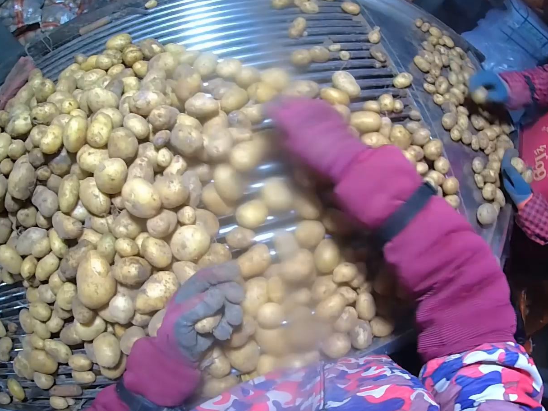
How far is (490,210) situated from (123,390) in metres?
0.768

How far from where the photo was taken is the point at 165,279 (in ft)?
1.248

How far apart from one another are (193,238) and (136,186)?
0.114 metres

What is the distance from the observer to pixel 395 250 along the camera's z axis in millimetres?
284

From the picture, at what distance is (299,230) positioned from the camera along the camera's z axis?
459 millimetres

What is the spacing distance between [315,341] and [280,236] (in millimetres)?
189

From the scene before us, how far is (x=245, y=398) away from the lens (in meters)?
0.226

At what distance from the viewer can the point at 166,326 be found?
0.303 m

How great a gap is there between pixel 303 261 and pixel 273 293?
7.3 cm

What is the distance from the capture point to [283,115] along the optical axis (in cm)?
35.8

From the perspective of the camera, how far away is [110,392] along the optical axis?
260mm

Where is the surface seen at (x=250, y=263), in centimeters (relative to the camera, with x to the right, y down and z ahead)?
(-3.7, 8.9, 42.3)

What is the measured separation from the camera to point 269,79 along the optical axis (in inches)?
20.20

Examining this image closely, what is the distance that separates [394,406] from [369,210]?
0.210m

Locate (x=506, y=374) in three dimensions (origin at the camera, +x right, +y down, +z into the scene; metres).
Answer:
(0.197, 0.140, 0.136)

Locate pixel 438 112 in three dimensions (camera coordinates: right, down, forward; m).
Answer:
(0.412, -0.239, 0.581)

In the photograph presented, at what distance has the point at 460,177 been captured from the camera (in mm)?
581
